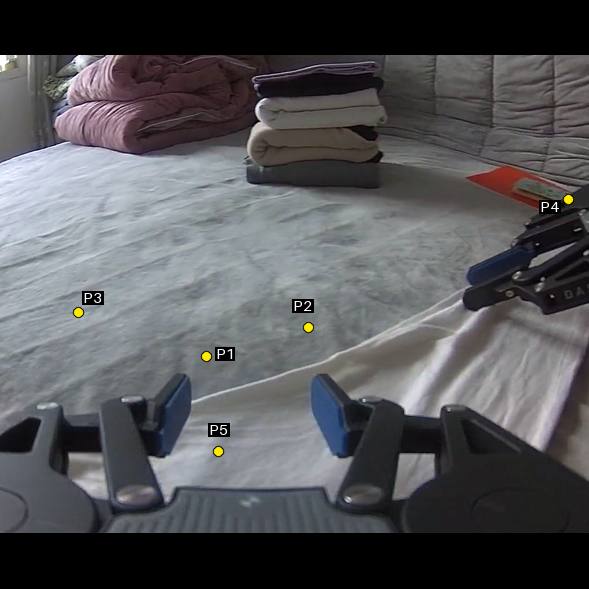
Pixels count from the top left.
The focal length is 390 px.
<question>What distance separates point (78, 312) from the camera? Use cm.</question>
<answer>26.2</answer>
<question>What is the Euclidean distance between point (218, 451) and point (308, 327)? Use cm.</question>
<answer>11.0</answer>
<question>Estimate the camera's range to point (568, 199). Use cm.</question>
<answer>24.9</answer>
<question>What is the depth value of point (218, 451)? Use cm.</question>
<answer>16.4</answer>
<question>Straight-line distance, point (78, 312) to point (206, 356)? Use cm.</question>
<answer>11.8</answer>
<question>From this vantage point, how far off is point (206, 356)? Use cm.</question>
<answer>22.6</answer>
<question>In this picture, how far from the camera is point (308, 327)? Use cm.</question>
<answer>25.1</answer>
